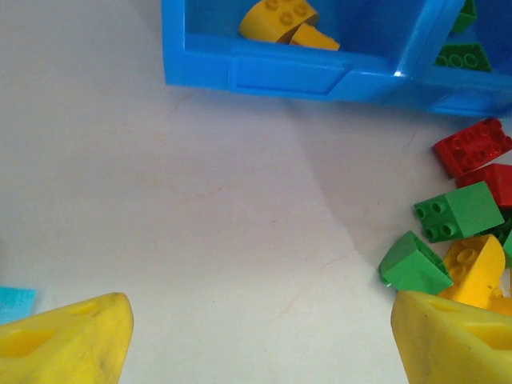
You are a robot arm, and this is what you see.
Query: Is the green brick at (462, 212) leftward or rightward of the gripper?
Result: right
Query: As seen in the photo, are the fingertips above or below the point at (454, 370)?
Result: above
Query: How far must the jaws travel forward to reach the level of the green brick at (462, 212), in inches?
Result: roughly 4.5 inches
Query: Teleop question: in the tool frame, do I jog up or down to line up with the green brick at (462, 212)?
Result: down
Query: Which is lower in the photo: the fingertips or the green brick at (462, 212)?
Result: the fingertips
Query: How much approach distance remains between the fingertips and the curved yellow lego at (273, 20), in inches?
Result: roughly 7.7 inches
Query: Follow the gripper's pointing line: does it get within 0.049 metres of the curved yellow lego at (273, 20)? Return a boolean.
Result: false
